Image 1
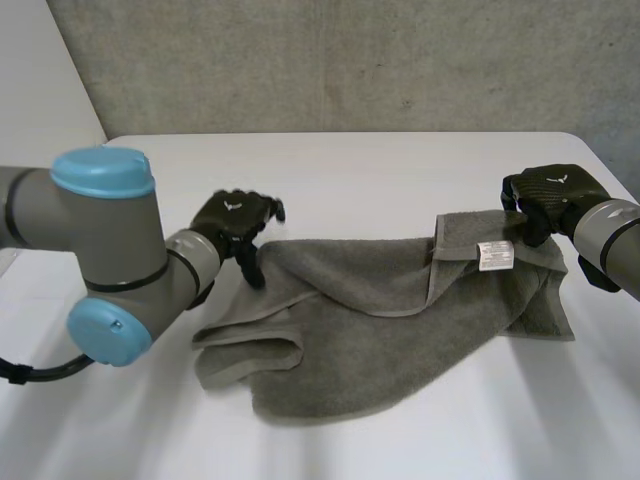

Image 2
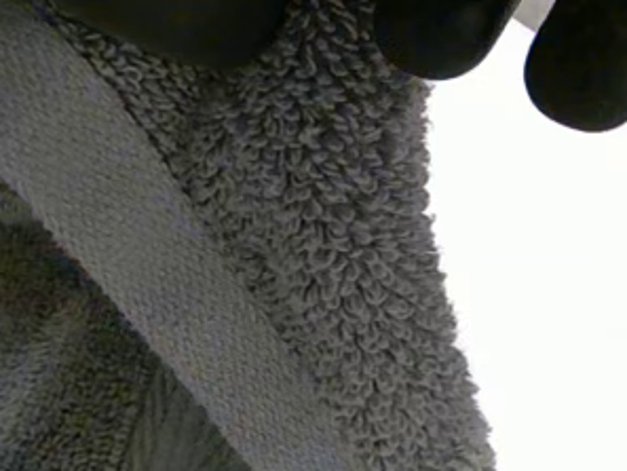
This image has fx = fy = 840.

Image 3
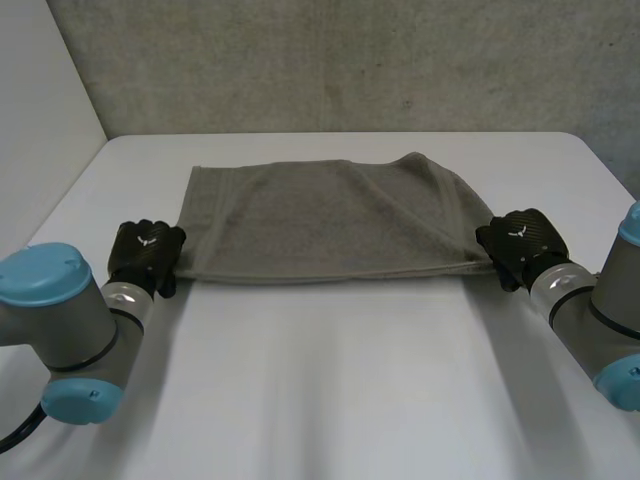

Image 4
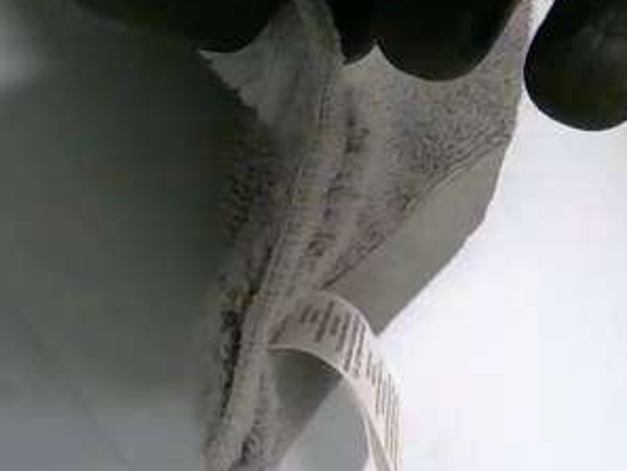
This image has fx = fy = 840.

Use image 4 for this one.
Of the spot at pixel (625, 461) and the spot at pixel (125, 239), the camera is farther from the spot at pixel (625, 461).
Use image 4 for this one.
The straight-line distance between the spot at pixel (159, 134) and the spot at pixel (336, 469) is nine centimetres.
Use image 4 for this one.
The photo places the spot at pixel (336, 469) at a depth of nineteen centimetres.
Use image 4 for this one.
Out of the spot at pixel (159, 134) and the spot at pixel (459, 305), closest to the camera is the spot at pixel (159, 134).
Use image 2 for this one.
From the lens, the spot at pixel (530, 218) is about forty-two centimetres away.
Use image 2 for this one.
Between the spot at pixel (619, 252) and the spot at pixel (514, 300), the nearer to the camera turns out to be the spot at pixel (514, 300).
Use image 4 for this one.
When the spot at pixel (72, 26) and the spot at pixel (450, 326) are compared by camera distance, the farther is the spot at pixel (450, 326).
